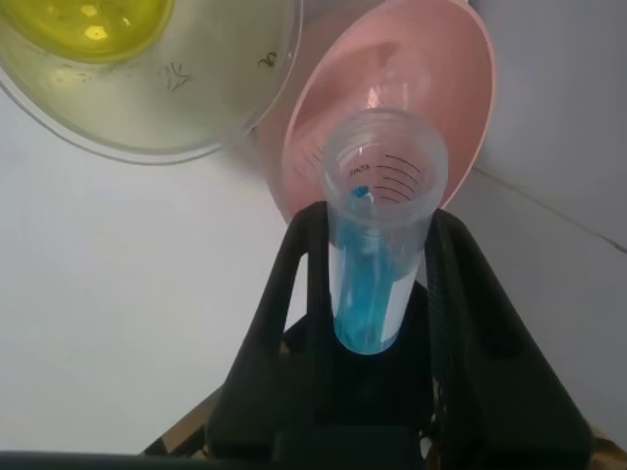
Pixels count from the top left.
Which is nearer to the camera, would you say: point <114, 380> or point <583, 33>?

Point <583, 33>

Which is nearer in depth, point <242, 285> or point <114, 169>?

Point <114, 169>

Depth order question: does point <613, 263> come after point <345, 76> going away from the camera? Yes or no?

Yes

